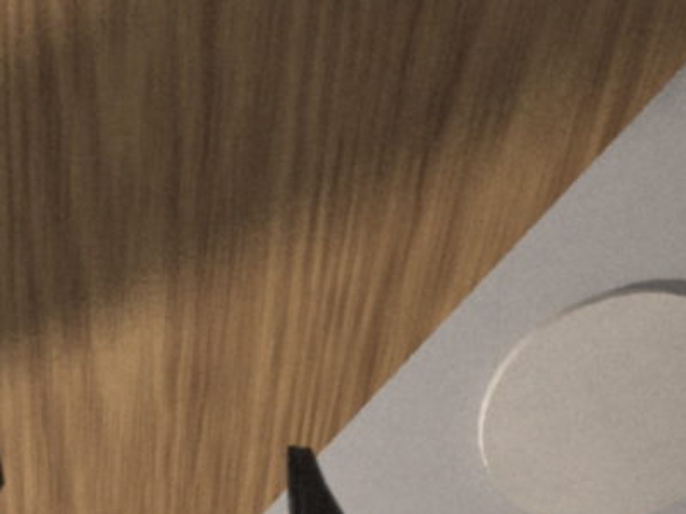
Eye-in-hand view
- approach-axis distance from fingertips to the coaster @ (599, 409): 94 mm
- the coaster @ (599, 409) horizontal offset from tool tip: right: 134 mm
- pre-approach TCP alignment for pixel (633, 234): right: 134 mm, then up: 14 mm
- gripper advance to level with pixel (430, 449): 97 mm
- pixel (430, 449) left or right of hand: right
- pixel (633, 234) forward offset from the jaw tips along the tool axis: 98 mm
